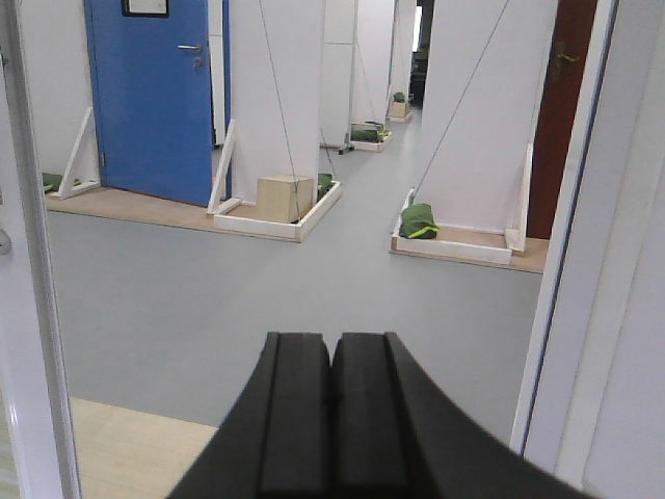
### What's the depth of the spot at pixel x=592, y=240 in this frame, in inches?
18.7

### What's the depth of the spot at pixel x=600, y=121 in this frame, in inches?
17.5

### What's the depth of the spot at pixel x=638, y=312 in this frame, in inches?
18.5

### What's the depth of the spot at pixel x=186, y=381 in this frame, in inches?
64.9

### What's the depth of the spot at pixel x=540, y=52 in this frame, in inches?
114.0

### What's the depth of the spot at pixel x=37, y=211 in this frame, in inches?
25.0

